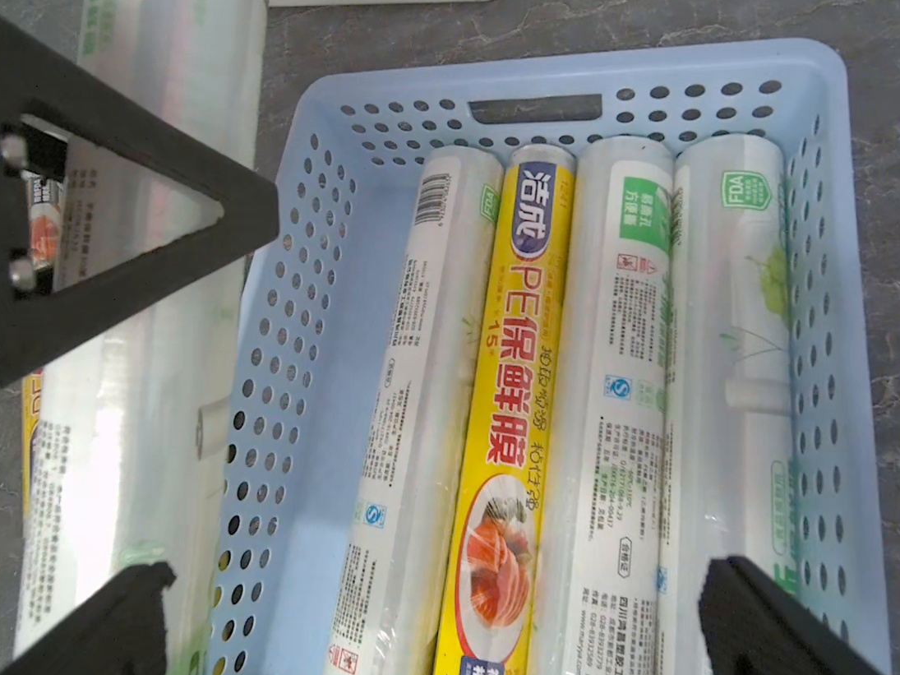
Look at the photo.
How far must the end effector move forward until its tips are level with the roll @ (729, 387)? 12.6cm
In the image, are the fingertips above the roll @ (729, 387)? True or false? false
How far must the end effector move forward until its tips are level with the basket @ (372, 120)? 26.4cm
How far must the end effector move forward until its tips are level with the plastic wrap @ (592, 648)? 6.9cm
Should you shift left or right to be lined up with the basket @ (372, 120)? left
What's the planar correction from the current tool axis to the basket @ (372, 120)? 3.6cm to the left / 3.0cm up
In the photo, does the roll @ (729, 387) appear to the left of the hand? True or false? false
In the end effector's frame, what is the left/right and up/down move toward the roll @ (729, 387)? 12.2cm to the right / 4.6cm down
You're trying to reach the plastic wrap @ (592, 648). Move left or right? right
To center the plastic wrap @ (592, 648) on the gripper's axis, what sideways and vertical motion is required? 6.0cm to the right / 11.6cm down
